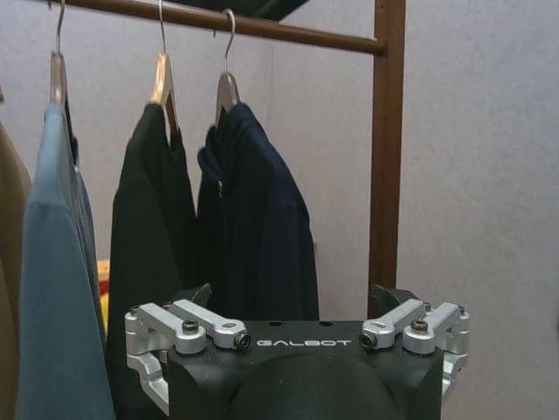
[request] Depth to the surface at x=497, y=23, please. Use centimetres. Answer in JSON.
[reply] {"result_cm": 112.5}
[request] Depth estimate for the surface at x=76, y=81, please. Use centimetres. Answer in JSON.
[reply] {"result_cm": 181.6}
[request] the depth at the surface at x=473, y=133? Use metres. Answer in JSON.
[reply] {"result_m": 1.208}
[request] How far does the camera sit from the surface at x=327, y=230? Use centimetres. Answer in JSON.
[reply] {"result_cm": 195.8}
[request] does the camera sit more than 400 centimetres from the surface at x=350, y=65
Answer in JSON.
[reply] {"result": false}
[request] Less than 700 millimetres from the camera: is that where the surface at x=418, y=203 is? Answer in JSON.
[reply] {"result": false}
